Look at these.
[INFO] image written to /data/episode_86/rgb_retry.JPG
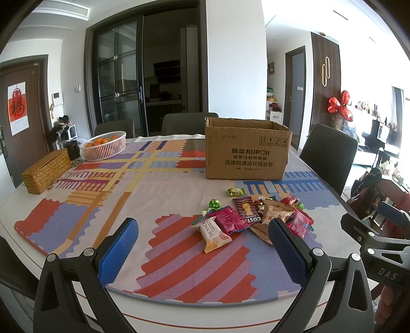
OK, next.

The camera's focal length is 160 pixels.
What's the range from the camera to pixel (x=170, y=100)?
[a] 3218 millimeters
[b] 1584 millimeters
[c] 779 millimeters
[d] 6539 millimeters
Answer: [a] 3218 millimeters
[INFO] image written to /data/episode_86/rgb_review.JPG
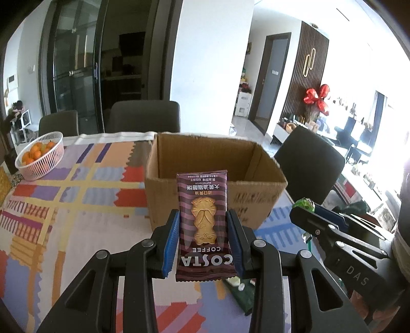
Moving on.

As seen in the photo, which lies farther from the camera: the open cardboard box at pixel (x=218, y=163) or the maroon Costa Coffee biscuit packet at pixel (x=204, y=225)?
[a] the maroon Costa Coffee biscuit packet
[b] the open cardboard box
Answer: [b] the open cardboard box
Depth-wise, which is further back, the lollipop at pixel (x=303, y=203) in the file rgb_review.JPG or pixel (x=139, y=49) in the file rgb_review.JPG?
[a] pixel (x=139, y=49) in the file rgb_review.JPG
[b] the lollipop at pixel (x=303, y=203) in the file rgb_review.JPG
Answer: [a] pixel (x=139, y=49) in the file rgb_review.JPG
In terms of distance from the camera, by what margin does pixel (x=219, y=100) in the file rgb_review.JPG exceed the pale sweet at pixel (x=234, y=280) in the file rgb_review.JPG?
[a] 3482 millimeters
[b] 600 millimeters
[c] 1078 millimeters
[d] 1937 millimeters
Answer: [c] 1078 millimeters
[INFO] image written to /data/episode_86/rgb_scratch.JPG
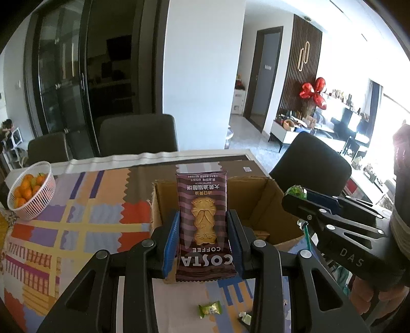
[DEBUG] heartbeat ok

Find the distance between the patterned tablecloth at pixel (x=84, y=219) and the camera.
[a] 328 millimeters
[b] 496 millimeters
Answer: [a] 328 millimeters
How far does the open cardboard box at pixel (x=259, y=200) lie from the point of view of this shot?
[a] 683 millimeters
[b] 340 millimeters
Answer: [b] 340 millimeters
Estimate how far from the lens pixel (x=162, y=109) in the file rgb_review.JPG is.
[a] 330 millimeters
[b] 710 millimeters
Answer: [b] 710 millimeters
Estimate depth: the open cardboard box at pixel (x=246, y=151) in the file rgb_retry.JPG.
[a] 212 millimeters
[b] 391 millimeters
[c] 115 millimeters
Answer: [b] 391 millimeters
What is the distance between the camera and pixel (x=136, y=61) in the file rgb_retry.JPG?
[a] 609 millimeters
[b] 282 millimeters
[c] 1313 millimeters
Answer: [c] 1313 millimeters
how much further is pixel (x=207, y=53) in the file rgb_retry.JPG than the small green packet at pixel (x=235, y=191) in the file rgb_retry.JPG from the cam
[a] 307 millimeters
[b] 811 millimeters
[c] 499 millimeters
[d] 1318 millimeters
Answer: [b] 811 millimeters
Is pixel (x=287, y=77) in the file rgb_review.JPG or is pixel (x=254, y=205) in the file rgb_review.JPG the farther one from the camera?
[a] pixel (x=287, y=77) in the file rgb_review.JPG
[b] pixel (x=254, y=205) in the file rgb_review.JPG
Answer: [a] pixel (x=287, y=77) in the file rgb_review.JPG
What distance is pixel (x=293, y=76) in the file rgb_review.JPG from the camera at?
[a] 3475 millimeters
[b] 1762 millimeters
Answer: [b] 1762 millimeters
